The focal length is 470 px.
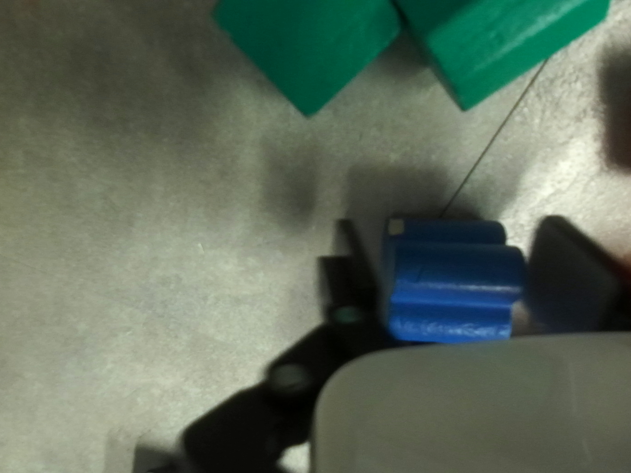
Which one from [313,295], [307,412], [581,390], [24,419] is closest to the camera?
[581,390]

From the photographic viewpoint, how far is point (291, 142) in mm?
170

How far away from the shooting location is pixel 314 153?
172mm

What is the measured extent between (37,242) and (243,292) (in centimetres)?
9.0

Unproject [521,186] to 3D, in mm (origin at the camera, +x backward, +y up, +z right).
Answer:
(-175, 18, 73)

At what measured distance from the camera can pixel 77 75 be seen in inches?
6.28

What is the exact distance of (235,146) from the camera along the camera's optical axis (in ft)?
0.562

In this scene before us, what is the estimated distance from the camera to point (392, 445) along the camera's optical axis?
69mm

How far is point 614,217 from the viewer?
18.0 centimetres

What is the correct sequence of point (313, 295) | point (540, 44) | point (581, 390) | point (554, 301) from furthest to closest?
1. point (313, 295)
2. point (554, 301)
3. point (540, 44)
4. point (581, 390)

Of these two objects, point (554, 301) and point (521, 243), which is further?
point (521, 243)

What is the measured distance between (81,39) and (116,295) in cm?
10.6

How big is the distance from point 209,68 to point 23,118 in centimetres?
7.3

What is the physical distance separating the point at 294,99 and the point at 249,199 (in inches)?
2.18

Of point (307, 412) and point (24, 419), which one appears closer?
point (307, 412)

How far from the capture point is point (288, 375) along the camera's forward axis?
0.101 metres

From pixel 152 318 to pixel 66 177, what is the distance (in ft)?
0.237

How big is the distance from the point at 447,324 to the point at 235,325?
0.313ft

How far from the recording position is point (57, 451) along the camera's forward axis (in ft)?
0.845

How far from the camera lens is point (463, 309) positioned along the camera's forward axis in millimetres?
157

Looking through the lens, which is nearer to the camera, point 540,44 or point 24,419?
point 540,44

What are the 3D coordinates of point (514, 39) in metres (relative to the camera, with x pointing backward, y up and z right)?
(-0.120, 0.048, 0.048)

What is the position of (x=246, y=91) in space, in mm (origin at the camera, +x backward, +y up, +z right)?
(-162, 50, -24)
